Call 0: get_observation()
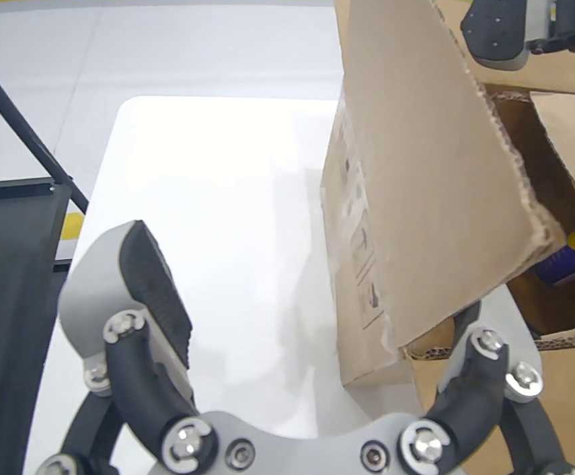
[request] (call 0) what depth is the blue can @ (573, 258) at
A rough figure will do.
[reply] Roughly 12 inches.
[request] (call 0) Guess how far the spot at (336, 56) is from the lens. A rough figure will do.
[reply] Roughly 63 inches from the viewpoint.
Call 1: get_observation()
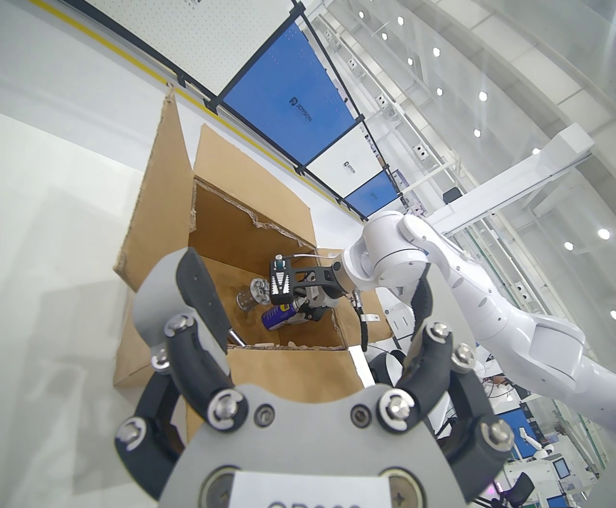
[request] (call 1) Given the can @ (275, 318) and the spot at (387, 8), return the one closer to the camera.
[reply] The can @ (275, 318).
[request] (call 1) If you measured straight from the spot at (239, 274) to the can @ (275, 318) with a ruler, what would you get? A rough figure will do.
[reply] I'd say 5 inches.
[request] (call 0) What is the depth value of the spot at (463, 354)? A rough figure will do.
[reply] Somewhere near 3 inches.
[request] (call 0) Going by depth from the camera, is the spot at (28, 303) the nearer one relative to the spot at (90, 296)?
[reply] nope
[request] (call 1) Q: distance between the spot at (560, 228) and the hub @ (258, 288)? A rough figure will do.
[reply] approx 350 inches
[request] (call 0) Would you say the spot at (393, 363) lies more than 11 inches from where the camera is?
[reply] nope
